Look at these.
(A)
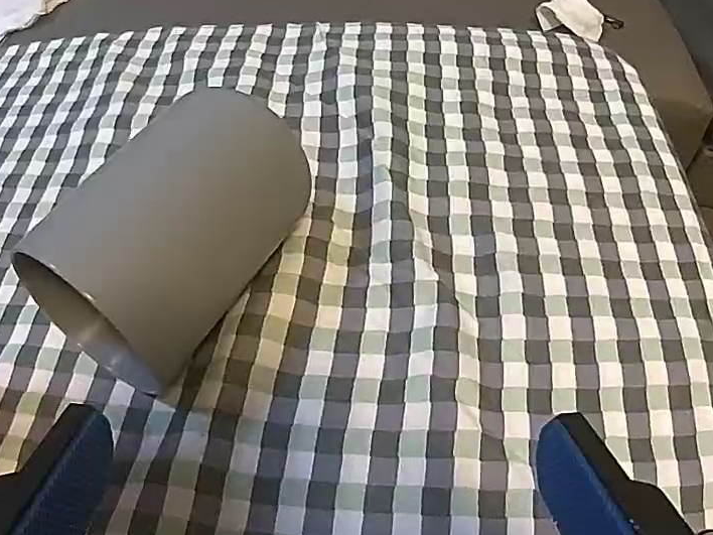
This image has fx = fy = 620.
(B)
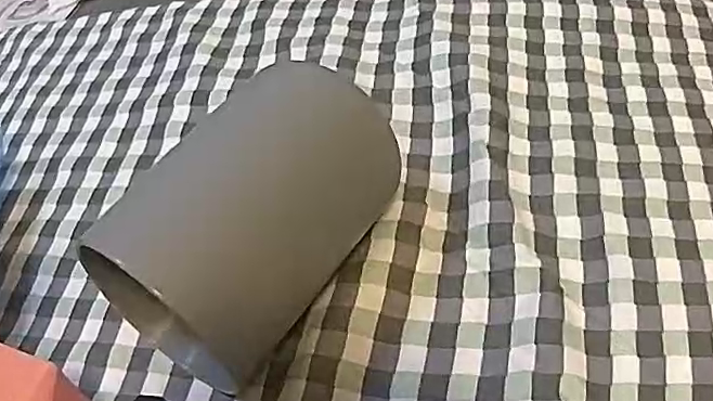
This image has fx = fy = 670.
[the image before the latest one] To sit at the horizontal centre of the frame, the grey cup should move right.
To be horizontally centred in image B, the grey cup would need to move right.
